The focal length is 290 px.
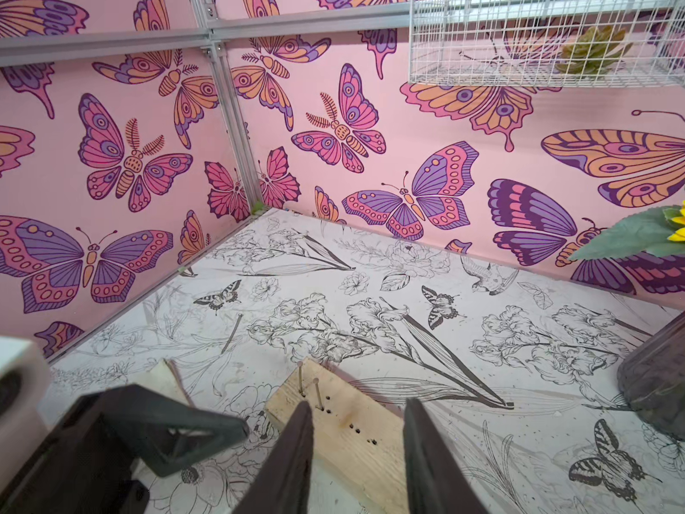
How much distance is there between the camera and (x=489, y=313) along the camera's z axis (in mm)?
483

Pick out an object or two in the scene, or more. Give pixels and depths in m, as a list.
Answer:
- nailed block (355,427): 0.331 m

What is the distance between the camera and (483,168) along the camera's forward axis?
532 mm

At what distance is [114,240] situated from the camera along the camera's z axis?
610mm

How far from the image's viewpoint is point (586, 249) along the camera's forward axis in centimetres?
30.5

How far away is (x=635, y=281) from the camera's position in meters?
0.50

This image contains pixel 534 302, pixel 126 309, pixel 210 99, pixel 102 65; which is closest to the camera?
pixel 534 302

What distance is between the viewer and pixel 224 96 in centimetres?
72.3

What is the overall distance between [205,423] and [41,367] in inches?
3.22

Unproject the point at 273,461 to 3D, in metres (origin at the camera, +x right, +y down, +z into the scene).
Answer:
(-0.016, 0.046, 0.071)

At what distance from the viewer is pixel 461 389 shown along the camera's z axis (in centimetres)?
39.1

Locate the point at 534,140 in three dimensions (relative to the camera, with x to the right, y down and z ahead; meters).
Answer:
(0.327, -0.183, 0.469)

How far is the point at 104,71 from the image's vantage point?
53.2 cm

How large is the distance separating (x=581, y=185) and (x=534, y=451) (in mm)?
397

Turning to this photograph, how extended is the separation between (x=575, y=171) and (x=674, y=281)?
0.25m

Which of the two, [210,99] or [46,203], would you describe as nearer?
[46,203]

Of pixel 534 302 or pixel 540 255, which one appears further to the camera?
pixel 540 255

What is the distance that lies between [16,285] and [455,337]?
0.72 meters
